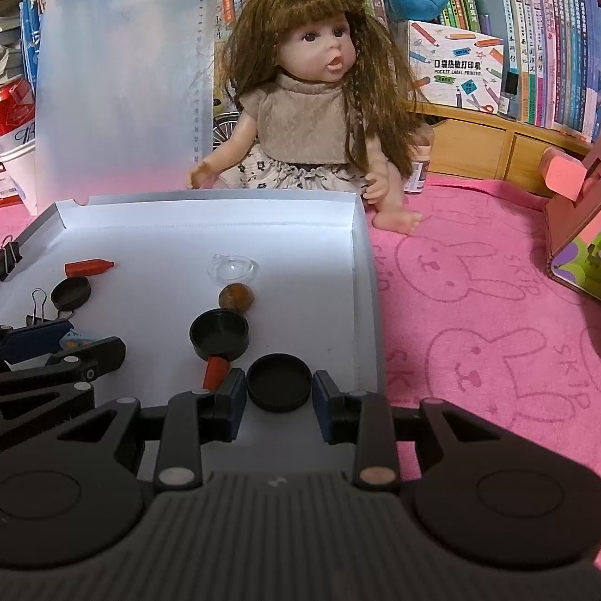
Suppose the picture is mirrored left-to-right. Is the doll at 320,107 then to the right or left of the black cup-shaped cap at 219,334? Left
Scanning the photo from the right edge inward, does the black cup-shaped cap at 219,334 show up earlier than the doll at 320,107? No
